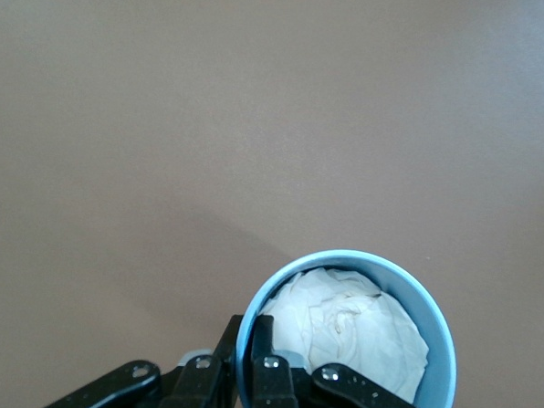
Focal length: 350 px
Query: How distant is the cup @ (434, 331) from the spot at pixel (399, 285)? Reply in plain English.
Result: Around 2.2 centimetres, point to point.
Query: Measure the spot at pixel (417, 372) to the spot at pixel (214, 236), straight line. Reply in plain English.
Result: The distance is about 15.3 centimetres.
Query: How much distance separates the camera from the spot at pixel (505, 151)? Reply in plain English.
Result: I'd say 24.0 centimetres.
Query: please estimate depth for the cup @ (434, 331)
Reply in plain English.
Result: 14.1 centimetres, roughly.
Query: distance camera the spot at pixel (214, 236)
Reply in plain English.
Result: It's 24.9 centimetres away.
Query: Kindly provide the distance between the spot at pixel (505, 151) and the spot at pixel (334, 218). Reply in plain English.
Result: roughly 12.5 centimetres
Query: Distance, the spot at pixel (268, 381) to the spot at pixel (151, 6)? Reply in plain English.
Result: Just about 28.5 centimetres.
